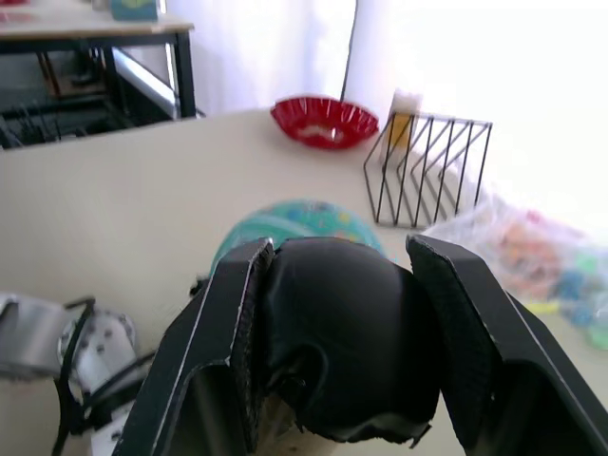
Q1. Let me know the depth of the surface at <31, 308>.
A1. approximately 11.4 inches

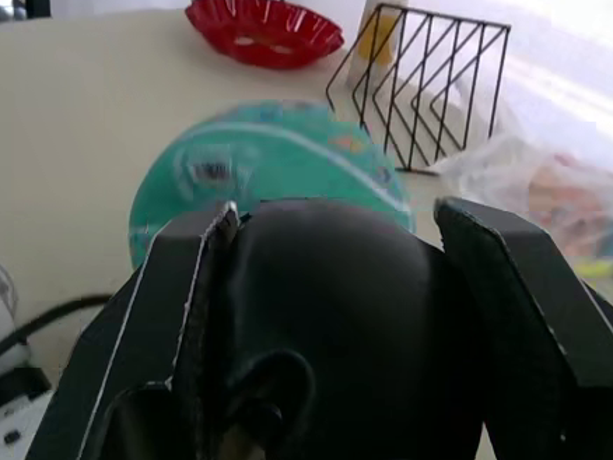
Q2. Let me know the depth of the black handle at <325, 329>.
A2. approximately 2.7 inches

